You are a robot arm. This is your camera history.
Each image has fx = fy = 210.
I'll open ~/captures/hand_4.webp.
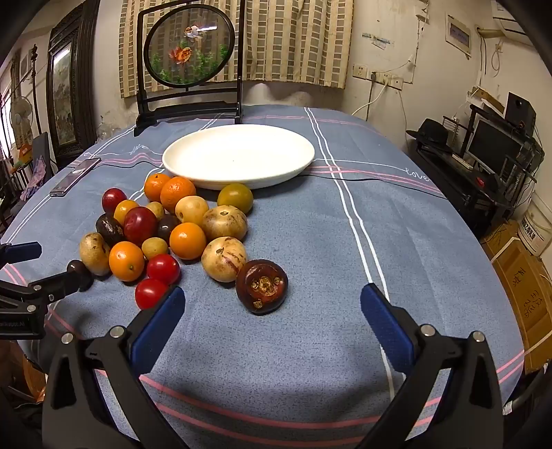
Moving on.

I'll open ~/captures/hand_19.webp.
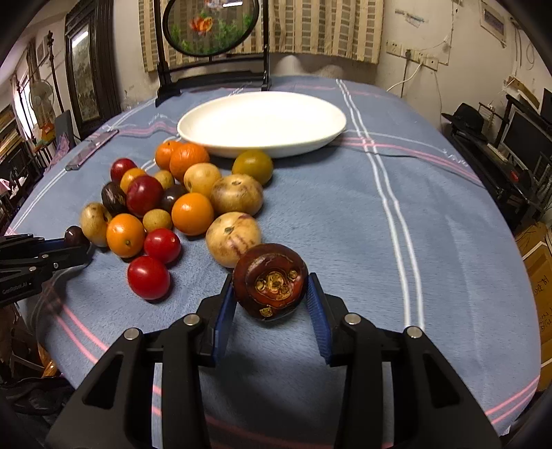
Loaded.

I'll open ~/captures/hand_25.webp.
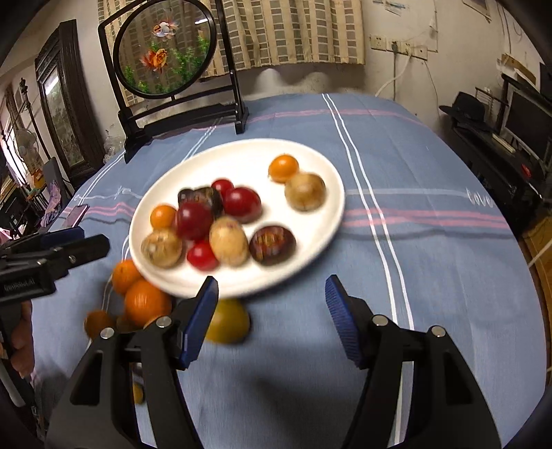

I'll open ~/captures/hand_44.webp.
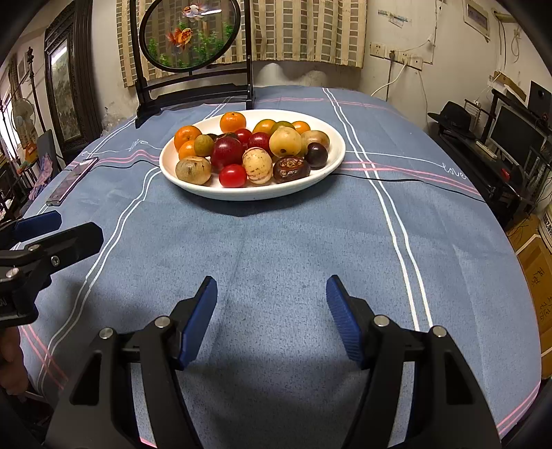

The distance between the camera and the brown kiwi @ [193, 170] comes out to 20.9 cm.
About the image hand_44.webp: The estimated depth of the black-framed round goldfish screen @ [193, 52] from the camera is 40.6 cm.
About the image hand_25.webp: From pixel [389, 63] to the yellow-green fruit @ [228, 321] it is 123.6 cm.
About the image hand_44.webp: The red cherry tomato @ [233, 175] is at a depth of 21.8 cm.
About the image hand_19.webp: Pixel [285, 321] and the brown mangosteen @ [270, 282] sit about 3.8 cm from each other.
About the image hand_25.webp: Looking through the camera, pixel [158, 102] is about 101.2 cm away.
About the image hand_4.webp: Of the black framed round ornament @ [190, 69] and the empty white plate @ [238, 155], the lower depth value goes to the empty white plate.
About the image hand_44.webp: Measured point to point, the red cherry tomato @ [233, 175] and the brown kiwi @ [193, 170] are 4.3 cm apart.
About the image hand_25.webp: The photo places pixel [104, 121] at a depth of 107.8 cm.
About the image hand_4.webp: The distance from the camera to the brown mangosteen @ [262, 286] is 15.4 cm.
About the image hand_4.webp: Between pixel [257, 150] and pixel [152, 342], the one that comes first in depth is pixel [152, 342].
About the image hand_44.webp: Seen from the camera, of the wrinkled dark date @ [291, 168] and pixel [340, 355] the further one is the wrinkled dark date @ [291, 168].
